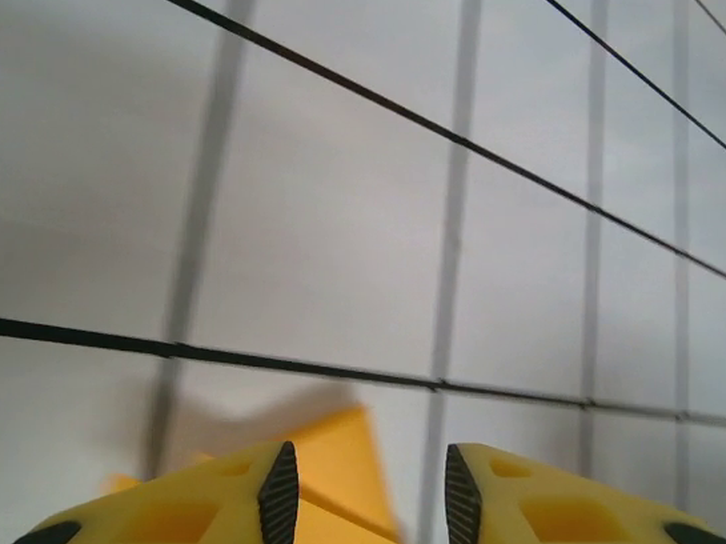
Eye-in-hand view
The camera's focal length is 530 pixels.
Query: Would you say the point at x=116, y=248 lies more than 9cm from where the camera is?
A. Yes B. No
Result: A. Yes
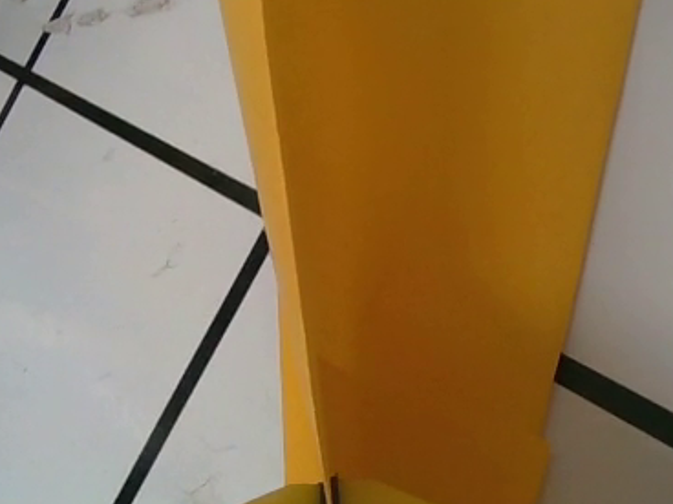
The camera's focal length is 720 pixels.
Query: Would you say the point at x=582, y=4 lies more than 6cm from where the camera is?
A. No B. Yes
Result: B. Yes
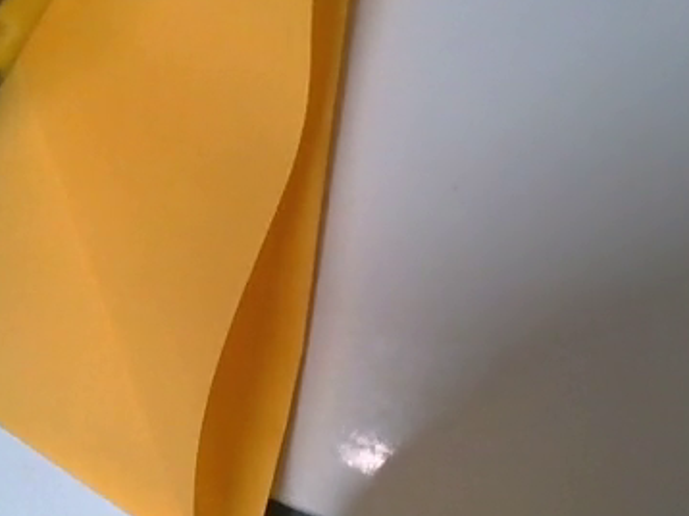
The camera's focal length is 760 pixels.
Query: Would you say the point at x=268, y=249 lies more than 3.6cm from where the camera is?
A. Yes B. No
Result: A. Yes
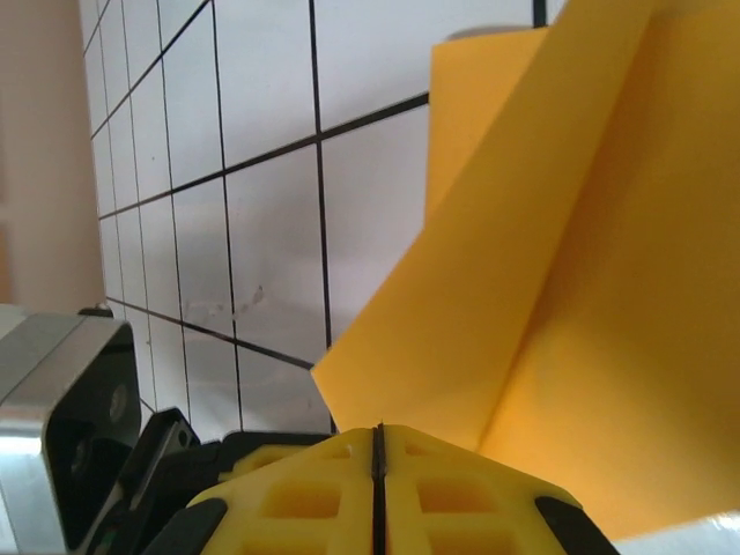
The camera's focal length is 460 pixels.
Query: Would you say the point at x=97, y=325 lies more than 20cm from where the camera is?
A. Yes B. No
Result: B. No
